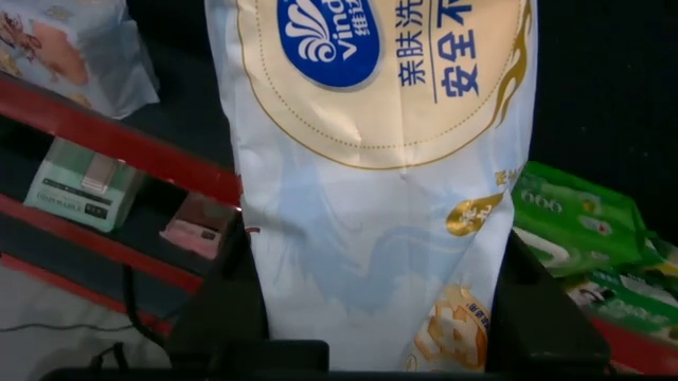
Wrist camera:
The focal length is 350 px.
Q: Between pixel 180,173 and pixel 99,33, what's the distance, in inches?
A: 5.5 in
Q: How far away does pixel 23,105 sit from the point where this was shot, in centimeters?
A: 37.9 cm
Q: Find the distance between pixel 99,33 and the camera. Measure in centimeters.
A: 29.7 cm
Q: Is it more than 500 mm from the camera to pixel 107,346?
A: yep
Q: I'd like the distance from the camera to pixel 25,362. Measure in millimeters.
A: 987 mm
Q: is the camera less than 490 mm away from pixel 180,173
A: yep
